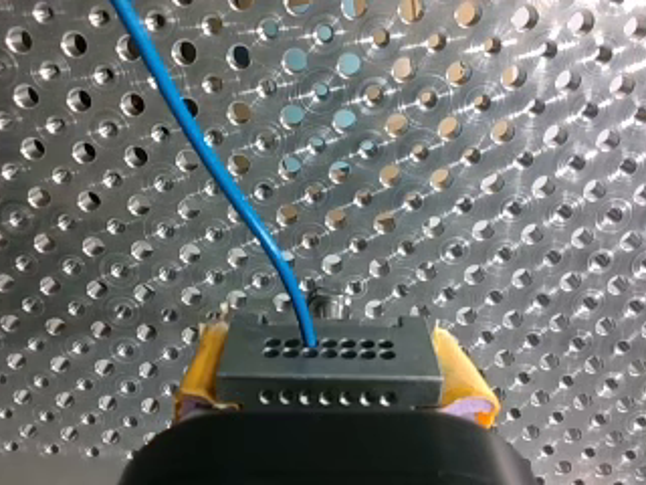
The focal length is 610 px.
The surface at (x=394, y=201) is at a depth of 24.5 cm.
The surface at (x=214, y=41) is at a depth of 22.3 cm.
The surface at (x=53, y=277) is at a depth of 26.1 cm.
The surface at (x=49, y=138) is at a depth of 23.7 cm.
